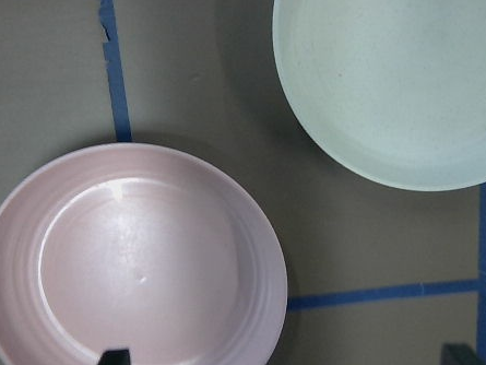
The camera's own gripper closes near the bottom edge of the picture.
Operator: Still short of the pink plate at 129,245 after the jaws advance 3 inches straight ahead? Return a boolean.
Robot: true
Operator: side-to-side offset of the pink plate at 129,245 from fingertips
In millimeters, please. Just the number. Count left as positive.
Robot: 92
